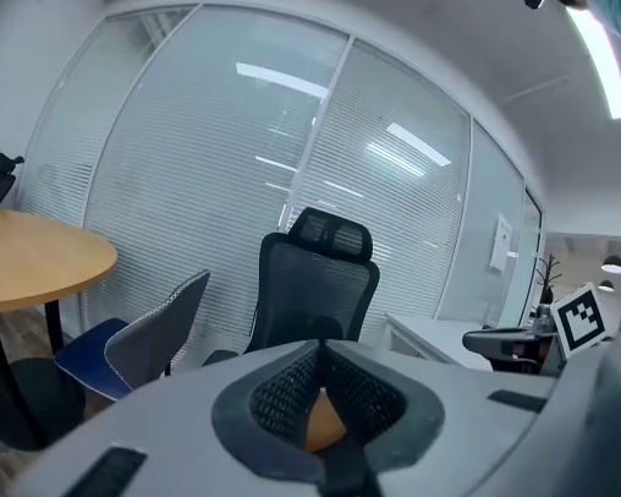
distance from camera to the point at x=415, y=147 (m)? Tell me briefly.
The point at x=415, y=147 lies at roughly 0.951 meters from the camera.

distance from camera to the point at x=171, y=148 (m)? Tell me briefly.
The point at x=171, y=148 lies at roughly 0.723 meters from the camera.

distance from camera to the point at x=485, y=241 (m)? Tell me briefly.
The point at x=485, y=241 lies at roughly 1.128 meters from the camera.

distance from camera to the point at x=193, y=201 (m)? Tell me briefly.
The point at x=193, y=201 lies at roughly 0.770 meters from the camera.

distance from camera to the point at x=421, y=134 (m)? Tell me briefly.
The point at x=421, y=134 lies at roughly 0.956 meters from the camera.

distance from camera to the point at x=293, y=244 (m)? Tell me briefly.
The point at x=293, y=244 lies at roughly 0.748 meters from the camera.

